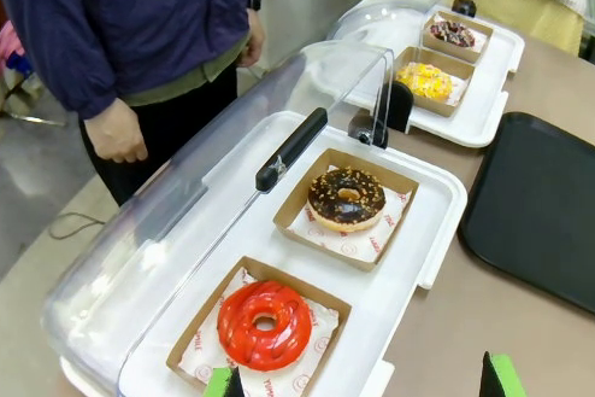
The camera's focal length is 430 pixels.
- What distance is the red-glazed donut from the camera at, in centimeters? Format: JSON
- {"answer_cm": 39.7}
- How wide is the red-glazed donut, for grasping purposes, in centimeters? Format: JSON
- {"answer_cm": 9.1}
